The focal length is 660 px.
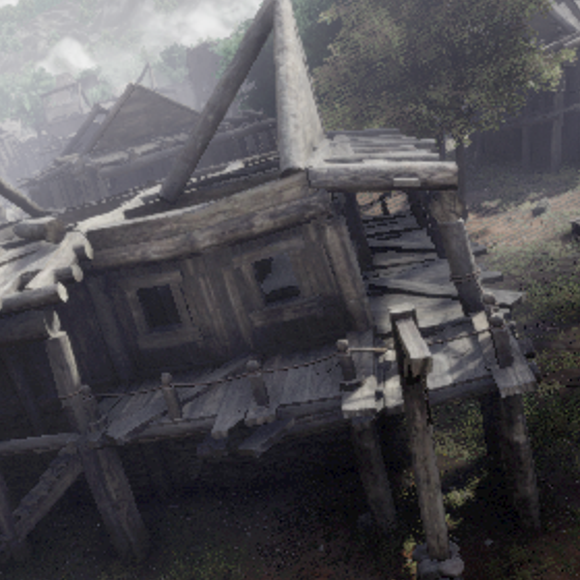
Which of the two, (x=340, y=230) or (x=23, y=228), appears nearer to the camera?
(x=340, y=230)

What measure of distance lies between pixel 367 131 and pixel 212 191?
9144mm

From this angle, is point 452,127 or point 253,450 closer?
point 253,450

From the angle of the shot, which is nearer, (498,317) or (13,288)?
(498,317)

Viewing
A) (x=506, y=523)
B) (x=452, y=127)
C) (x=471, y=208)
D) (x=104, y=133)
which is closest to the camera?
(x=506, y=523)

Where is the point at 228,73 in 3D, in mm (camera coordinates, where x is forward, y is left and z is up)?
(15244, 1409, 4450)

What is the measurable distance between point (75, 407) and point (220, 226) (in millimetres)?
4208

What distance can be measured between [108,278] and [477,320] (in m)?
6.94

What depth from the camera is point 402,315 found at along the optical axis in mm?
7990

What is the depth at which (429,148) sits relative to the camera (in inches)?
644

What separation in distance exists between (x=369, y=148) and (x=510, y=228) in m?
14.2

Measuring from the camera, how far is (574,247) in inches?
977

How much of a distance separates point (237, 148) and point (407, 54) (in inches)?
651

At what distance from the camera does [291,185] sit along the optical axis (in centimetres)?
1230

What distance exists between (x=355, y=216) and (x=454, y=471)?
6825 mm

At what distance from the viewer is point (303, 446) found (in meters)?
13.4

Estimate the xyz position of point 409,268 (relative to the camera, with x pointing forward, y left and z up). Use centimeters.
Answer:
(1674, -275, 38)

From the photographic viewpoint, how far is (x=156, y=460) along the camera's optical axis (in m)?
13.6

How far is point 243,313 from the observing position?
1289cm

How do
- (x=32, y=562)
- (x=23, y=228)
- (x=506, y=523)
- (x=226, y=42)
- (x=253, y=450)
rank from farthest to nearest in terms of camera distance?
(x=226, y=42) > (x=23, y=228) > (x=32, y=562) > (x=506, y=523) > (x=253, y=450)

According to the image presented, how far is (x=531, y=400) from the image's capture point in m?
15.4

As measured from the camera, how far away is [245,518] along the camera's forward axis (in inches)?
497

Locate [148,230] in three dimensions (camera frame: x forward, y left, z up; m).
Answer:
(12.72, 2.72, 1.05)
